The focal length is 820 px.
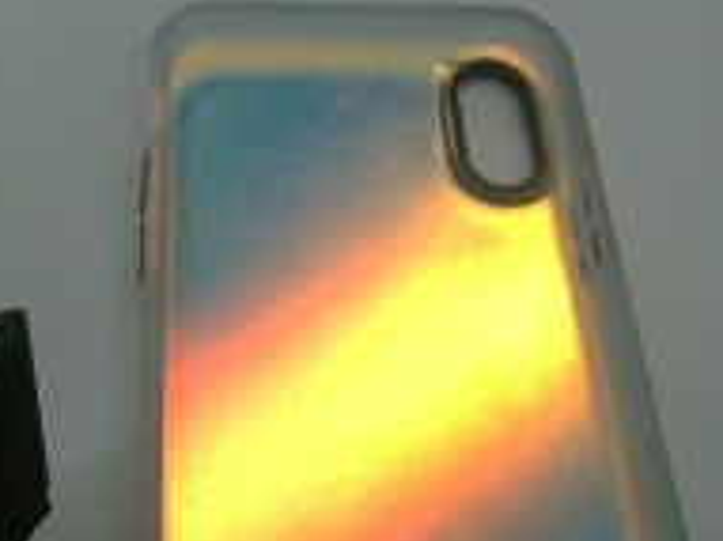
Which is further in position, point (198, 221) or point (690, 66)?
point (690, 66)

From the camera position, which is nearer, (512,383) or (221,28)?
(512,383)

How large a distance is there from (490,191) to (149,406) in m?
0.069

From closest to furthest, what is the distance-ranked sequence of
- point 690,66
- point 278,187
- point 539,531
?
point 539,531 → point 278,187 → point 690,66

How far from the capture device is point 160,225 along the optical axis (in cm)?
13.3

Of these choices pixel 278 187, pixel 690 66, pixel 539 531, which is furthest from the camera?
pixel 690 66

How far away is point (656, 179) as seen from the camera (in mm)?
151

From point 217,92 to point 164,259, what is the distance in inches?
1.39

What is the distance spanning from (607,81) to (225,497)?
0.353 ft

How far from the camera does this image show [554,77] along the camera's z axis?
161 mm

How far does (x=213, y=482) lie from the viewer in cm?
11.3

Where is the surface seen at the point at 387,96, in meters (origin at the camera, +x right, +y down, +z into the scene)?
(0.005, -0.032, 0.153)

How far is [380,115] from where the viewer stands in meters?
0.151

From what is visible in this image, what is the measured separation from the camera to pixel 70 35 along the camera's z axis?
5.93 inches

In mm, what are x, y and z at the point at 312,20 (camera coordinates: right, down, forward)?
(-10, -48, 160)

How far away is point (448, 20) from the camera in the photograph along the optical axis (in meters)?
0.165

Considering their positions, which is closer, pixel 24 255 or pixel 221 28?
pixel 24 255

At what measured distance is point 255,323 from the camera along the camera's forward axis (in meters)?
0.126

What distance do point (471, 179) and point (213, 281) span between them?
4.9cm

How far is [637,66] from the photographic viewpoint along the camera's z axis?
0.165 metres

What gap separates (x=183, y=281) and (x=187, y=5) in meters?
0.060

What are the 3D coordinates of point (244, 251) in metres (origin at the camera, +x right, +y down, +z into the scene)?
(-0.019, -0.003, 0.133)

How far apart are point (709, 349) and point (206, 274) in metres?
0.083
